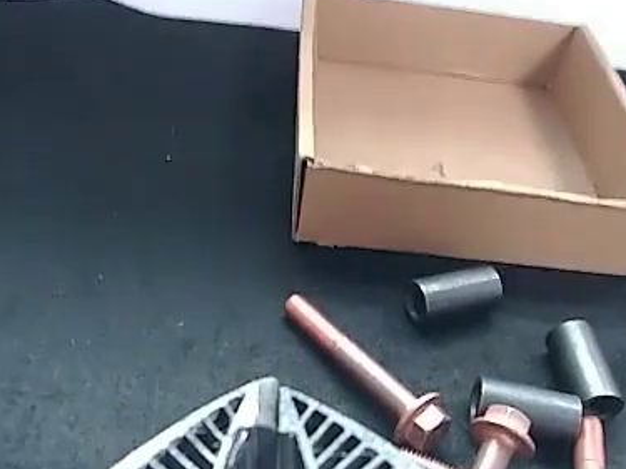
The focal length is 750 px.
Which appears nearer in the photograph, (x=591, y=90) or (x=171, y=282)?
(x=171, y=282)

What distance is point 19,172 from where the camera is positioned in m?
0.410

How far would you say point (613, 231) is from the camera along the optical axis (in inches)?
14.76

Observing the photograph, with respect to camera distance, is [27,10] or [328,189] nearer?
[328,189]

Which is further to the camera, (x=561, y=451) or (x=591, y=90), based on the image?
(x=591, y=90)

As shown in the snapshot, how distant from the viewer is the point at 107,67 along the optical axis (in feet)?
1.742

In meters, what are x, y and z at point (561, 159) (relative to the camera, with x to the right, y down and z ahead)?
(0.157, -0.047, 0.474)

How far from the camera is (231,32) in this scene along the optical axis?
1.984ft

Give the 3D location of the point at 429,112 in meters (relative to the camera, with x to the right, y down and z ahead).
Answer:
(0.079, -0.082, 0.512)

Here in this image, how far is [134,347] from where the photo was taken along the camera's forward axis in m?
0.306

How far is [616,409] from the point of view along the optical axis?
0.302 metres

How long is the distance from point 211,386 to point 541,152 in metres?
0.285

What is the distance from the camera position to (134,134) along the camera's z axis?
45.6cm

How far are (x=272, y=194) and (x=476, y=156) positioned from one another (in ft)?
0.450

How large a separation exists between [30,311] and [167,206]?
9.9 centimetres

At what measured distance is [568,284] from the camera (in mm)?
379

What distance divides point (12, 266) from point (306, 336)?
0.135 meters

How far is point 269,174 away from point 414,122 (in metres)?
0.119

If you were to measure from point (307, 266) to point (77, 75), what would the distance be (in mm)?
245

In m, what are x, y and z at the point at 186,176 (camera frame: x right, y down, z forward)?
(-0.070, -0.032, 0.423)

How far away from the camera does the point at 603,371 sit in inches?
12.03
